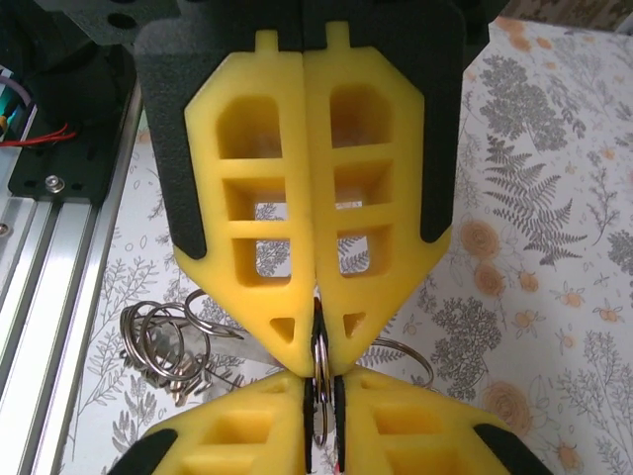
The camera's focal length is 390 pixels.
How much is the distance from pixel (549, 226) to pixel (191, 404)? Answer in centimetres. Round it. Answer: about 36 centimetres
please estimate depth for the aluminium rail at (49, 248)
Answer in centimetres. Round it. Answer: about 29 centimetres
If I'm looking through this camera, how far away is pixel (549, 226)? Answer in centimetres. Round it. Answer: about 38 centimetres
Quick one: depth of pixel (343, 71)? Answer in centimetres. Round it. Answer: about 6 centimetres
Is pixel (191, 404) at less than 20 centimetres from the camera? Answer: no
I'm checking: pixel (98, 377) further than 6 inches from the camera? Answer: yes
